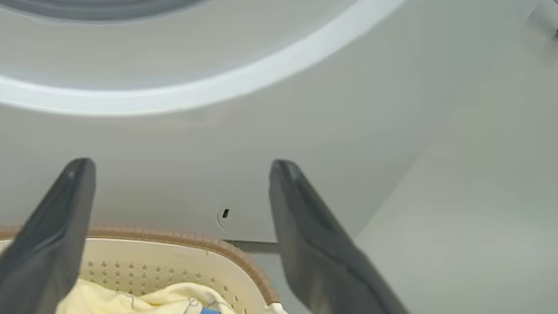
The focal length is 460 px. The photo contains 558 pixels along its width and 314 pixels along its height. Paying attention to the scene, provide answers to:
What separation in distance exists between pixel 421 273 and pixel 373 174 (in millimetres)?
207

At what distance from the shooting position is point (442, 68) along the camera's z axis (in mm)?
345

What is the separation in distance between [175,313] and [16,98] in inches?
7.95

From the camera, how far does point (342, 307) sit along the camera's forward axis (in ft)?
0.258

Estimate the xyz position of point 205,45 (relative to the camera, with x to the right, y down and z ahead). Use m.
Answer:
(-0.052, -0.079, 0.322)

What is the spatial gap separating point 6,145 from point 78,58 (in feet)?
0.357

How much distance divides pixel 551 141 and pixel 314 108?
600 millimetres

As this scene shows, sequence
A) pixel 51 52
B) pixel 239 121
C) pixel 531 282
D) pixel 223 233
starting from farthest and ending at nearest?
pixel 531 282
pixel 223 233
pixel 239 121
pixel 51 52

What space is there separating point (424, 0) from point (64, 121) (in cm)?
26.8

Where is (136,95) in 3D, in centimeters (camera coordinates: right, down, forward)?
(-11.0, -4.7, 34.3)

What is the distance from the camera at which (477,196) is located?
27.55 inches

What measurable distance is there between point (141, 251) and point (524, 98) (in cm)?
74.9

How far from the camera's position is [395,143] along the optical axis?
1.346 feet

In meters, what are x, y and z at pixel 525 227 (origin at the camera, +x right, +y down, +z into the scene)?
(0.313, 0.088, 0.684)

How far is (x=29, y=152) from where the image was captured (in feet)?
1.192

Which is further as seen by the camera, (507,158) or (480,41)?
(507,158)

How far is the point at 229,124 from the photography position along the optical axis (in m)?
0.364

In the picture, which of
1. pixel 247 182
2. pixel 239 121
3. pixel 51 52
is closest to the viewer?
pixel 51 52

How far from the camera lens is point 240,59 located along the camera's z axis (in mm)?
333

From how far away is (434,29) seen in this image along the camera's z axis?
12.40 inches

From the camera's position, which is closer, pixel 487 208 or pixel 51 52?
pixel 51 52

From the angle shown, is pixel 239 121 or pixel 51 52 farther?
pixel 239 121

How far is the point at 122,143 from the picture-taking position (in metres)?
0.368
